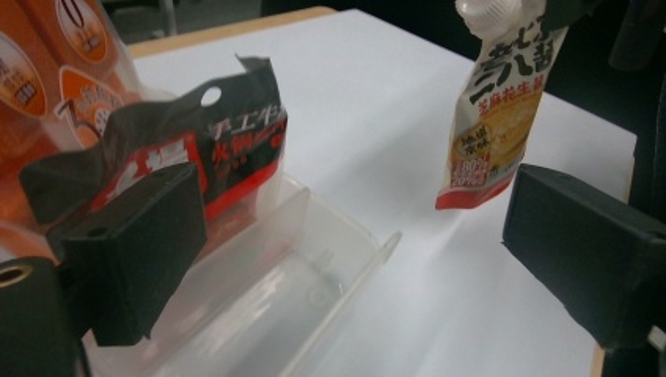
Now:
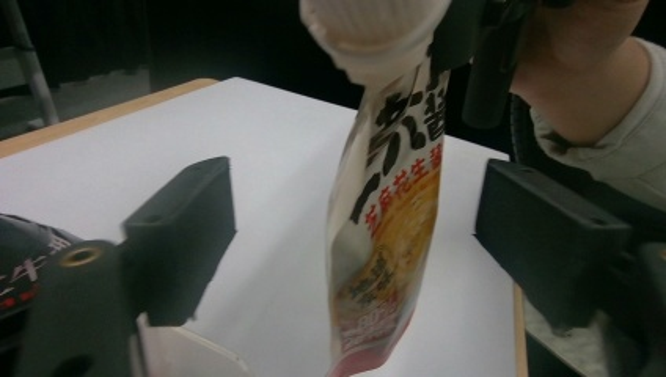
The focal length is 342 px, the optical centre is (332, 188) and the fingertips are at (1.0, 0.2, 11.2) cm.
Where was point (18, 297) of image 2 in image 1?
[254, 133]
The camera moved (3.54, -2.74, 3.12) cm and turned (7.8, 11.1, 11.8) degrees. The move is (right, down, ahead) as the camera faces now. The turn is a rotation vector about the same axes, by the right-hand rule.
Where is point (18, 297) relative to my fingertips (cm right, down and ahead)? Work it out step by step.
In image 1: (254, 133)
Lens distortion: small
Corrected for the turn = (254, 133) rotated by (-7.8, -11.1, -11.8) degrees = (176, 203)
Shift in x = 176 - 18 = 158 px
Pixels from centre = 176 - 332 = -156 px
Depth = (focal length * move right - pixels from centre * move ahead) / shift = (342 * 3.54 - (-156) * 3.12) / 158 = (1210.68 - (-486.72)) / 158 = 1697.4 / 158 = 10.7 cm
Right of the camera = (x - centre x) * depth / focal length = (18 - 332) * 10.7 / 342 = -9.8 cm
Down from the camera = (y - centre y) * depth / focal length = (297 - 188) * 10.7 / 342 = 3.4 cm
Offset = (right, down, depth) - fingertips = (-9.8, 3.4, 10.7) - (1.0, 0.2, 11.2) = (-10.8, 3.2, -0.5) cm
Is that point where the fingertips would close? no
